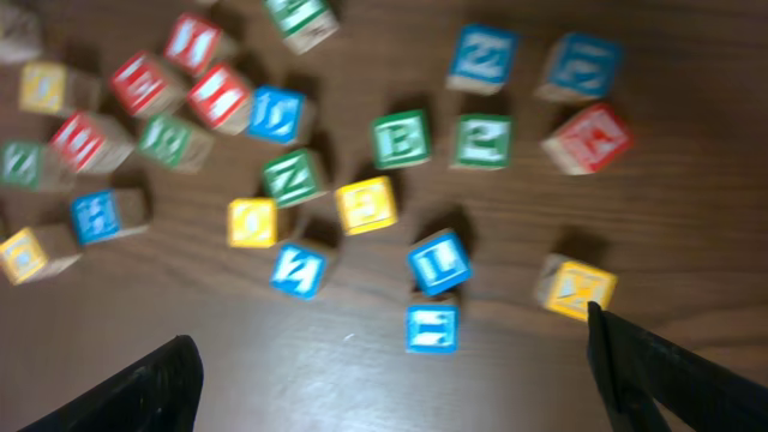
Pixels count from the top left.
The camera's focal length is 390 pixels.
Q1. Please estimate how far the yellow block seen at (x=364, y=197) lies from the blue block seen at (x=430, y=318). Measure in centimeters. A rough figure will do.
A1. roughly 8 cm

Q2. i wonder if the yellow block seen at (x=364, y=197) is wider than 6.5 cm
A2. no

Q3. To grasp the blue block seen at (x=430, y=318), what opening width is needed (centimeters)? A rough figure will do.
A3. roughly 3 cm

Q4. What's the distance to the blue block seen at (x=430, y=318) from the camera position (centimeters)? A rough figure will do.
A4. roughly 24 cm

